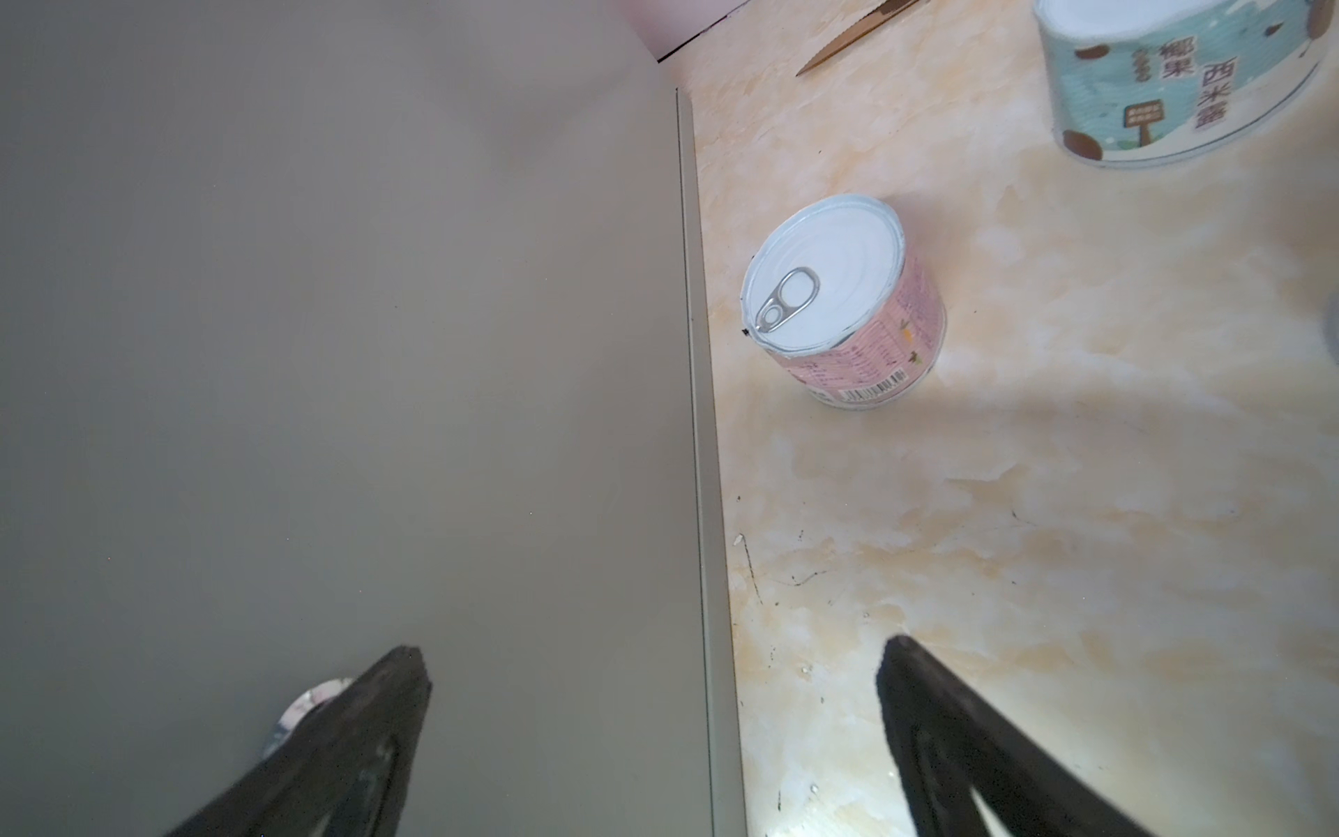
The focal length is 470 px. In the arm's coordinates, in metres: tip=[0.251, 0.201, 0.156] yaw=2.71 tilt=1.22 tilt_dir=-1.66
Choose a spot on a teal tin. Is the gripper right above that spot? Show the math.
Teal tin: at (1169, 74)
Going straight down, the gripper lands at: (892, 702)
Error right in the image ≈ 0.160 m
Error up in the image ≈ 0.163 m
Image right, in the arm's axes = (cos(yaw), sin(yaw)) = (cos(2.71), sin(2.71)) = (-0.908, 0.418)
Image up, in the arm's axes = (-sin(yaw), cos(yaw)) = (-0.418, -0.908)
Move = error right × image right + error up × image up = 0.160 × (-0.908, 0.418) + 0.163 × (-0.418, -0.908) = (-0.213, -0.081) m
Target = tip + move = (0.251, 0.201) + (-0.213, -0.081) = (0.038, 0.120) m
Distance to move = √((-0.213)² + (-0.081)²) = 0.228 m
Lined up (within 0.02 m)? 0.228 ≥ 0.02, so no
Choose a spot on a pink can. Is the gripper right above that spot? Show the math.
Pink can: at (839, 298)
Going straight down, the gripper lands at: (892, 702)
Error right in the image ≈ 0.040 m, ignoring height (the point only appears left of the landing spot because of the viewpoint)
Error up in the image ≈ 0.131 m
Image right, in the arm's axes = (cos(yaw), sin(yaw)) = (cos(2.71), sin(2.71)) = (-0.908, 0.418)
Image up, in the arm's axes = (-sin(yaw), cos(yaw)) = (-0.418, -0.908)
Move = error right × image right + error up × image up = 0.040 × (-0.908, 0.418) + 0.131 × (-0.418, -0.908) = (-0.091, -0.102) m
Target = tip + move = (0.251, 0.201) + (-0.091, -0.102) = (0.160, 0.099) m
Distance to move = √((-0.091)² + (-0.102)²) = 0.137 m
Lined up (within 0.02 m)? 0.137 ≥ 0.02, so no
